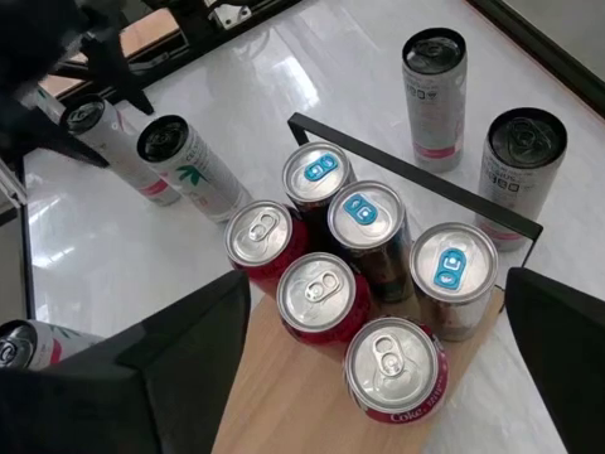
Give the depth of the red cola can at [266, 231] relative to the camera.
roughly 30.1 centimeters

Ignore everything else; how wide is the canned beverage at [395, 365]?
roughly 6.1 centimeters

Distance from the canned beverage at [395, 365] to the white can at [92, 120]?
roughly 39.6 centimeters

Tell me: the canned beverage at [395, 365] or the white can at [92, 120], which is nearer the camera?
the canned beverage

